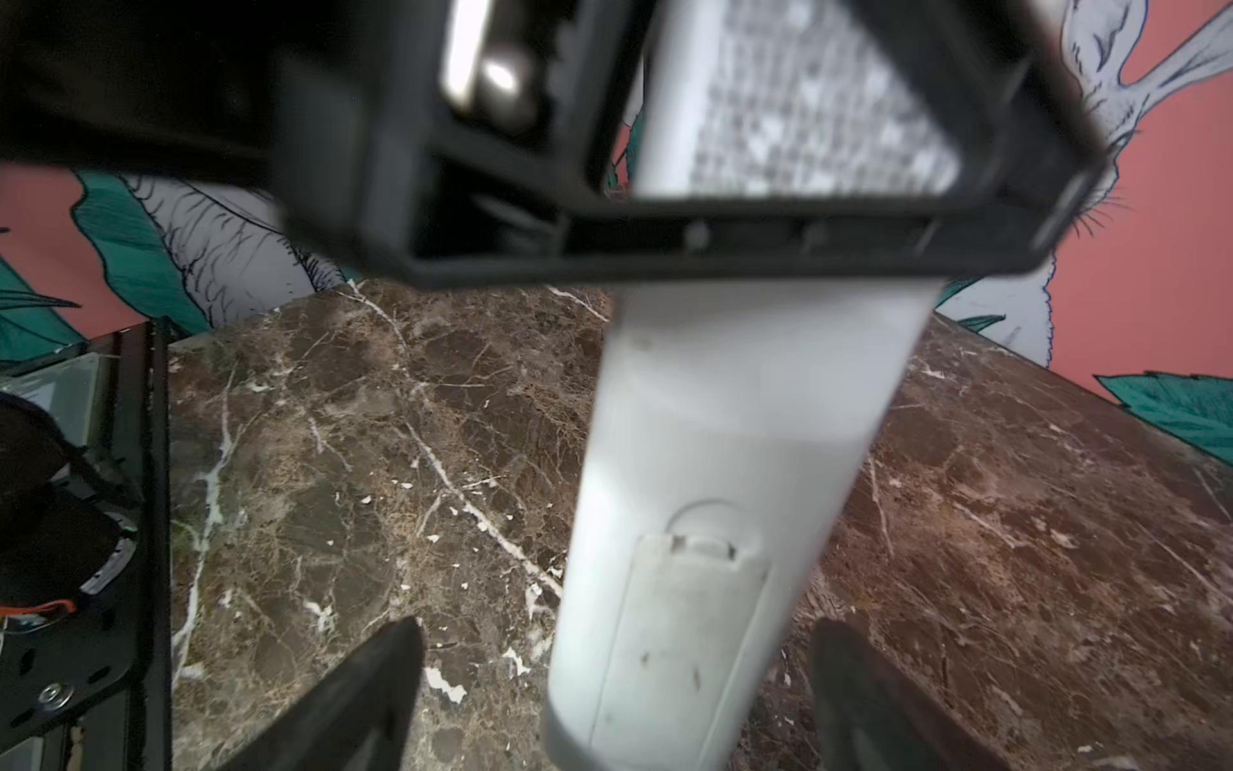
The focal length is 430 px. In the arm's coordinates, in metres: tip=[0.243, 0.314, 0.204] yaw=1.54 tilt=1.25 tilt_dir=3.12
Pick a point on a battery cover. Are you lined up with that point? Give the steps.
Battery cover: at (673, 635)
Where the gripper would land if lowered vertically: (606, 646)
Offset right in the picture: about 0.014 m
Offset up in the picture: about -0.002 m
Picture right, in the arm's axes = (cos(yaw), sin(yaw)) = (cos(1.54), sin(1.54)) = (0.031, 1.000)
Picture up, in the arm's axes = (-sin(yaw), cos(yaw)) = (-1.000, 0.031)
Move = offset right * picture right + offset up * picture up = 0.014 * (0.031, 1.000) + (-0.002) * (-1.000, 0.031) = (0.002, 0.014) m
Target = tip + move = (0.243, 0.314) + (0.002, 0.014) = (0.245, 0.328) m
Length of the move = sqrt(0.002^2 + 0.014^2) = 0.014 m
Lined up (within 0.02 m)? 0.014 < 0.02, so yes
